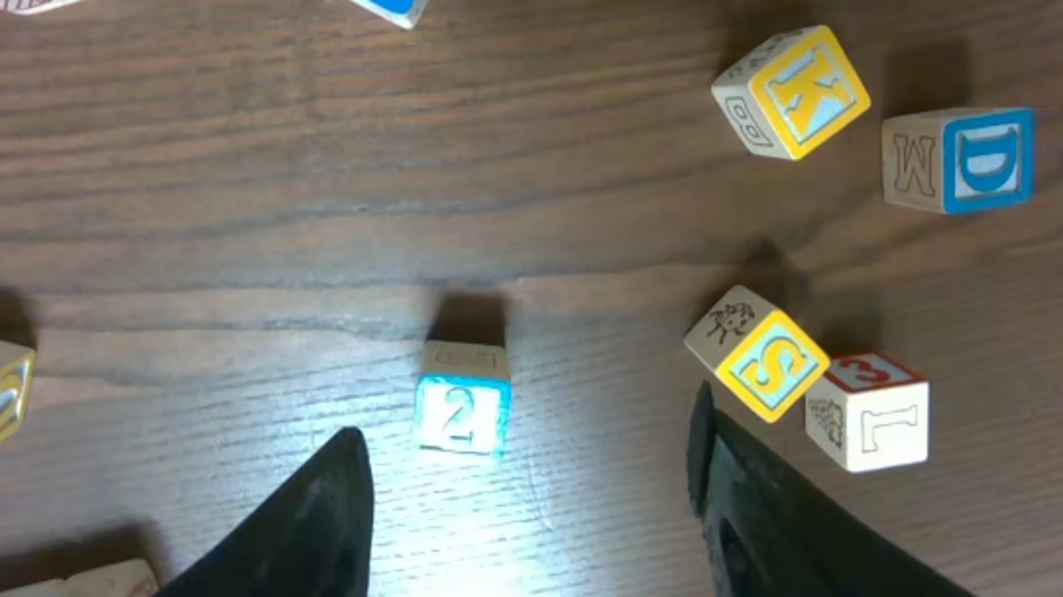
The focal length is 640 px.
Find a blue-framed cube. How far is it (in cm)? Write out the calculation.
Pixel: (957, 154)
Edge pixels: (959, 108), (959, 213)
Size in the image = 213 − 108 = 105 px
Physical size ≈ 3.3 cm
Depth = focal length × physical size / size in the image = 640 × 3.3 / 105 = 20.1 cm
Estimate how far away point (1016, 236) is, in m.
0.240
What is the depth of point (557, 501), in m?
0.244
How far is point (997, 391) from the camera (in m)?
0.253
